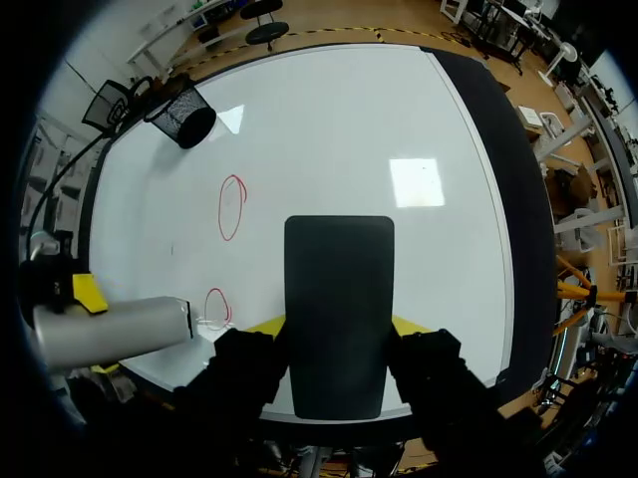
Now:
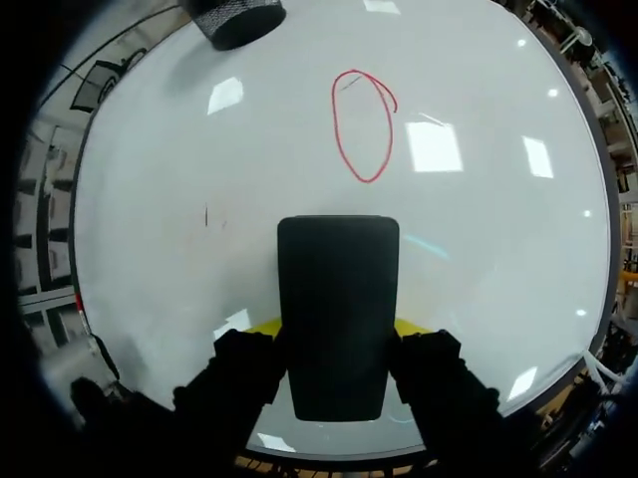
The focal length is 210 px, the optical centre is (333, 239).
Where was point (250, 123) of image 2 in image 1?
[189, 205]
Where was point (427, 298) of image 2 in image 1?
[251, 296]
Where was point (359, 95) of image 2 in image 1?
[231, 191]
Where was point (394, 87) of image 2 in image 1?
[248, 183]
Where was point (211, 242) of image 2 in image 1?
[173, 261]
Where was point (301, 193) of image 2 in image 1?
[204, 242]
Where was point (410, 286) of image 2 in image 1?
[242, 289]
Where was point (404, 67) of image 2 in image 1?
[259, 165]
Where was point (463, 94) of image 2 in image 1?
[290, 176]
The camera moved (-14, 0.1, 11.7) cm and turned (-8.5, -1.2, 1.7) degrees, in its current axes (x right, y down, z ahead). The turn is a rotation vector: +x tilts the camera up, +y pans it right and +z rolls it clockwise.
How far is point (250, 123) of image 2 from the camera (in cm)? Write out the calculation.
In image 1: (189, 205)
Lens distortion: too large to triangulate
Depth by eye ≈ 11.6 cm
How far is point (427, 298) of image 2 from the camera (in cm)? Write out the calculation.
In image 1: (251, 296)
Lens distortion: too large to triangulate
Depth by eye ≈ 10.9 cm
